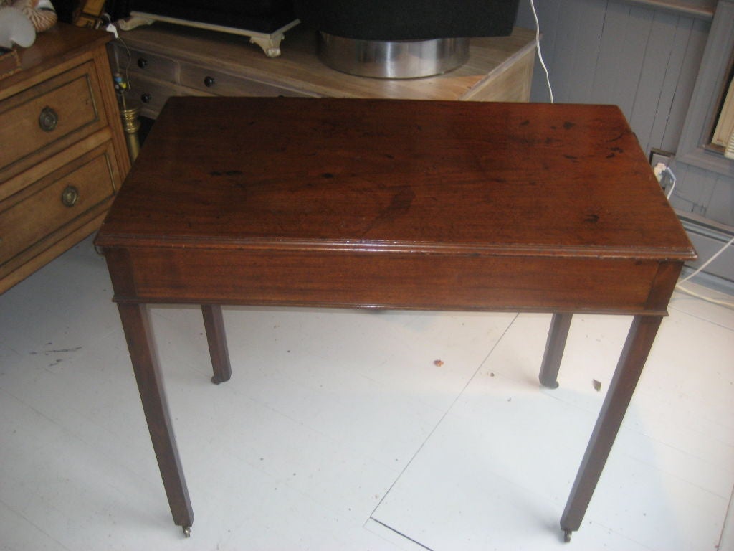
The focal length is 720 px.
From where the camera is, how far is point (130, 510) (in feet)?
4.09

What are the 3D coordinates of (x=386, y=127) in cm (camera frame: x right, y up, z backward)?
(3, 23, -112)

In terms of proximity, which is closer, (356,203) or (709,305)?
(356,203)

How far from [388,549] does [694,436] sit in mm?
650

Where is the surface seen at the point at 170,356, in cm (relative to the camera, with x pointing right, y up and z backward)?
(-43, -18, -156)

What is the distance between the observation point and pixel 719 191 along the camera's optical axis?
5.55 feet

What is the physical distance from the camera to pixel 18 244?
1.51 m

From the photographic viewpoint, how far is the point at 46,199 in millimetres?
1551

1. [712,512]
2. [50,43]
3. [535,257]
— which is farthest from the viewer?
[50,43]

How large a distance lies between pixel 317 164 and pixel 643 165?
461 mm

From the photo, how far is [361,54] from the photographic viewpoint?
1.54m

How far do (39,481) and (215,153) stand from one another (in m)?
0.71

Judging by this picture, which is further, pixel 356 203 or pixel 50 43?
pixel 50 43

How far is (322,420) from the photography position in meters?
1.41

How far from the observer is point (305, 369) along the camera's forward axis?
1527 mm

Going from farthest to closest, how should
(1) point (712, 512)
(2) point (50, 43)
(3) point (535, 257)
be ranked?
(2) point (50, 43), (1) point (712, 512), (3) point (535, 257)

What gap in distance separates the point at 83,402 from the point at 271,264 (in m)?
0.76

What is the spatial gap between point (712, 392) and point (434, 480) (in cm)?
64

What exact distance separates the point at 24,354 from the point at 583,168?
1220mm

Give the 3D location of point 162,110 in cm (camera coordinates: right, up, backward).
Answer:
(-32, 26, -114)

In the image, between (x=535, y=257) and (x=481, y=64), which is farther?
(x=481, y=64)

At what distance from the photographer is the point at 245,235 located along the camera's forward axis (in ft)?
2.84

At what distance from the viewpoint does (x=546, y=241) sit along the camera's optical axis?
34.0 inches
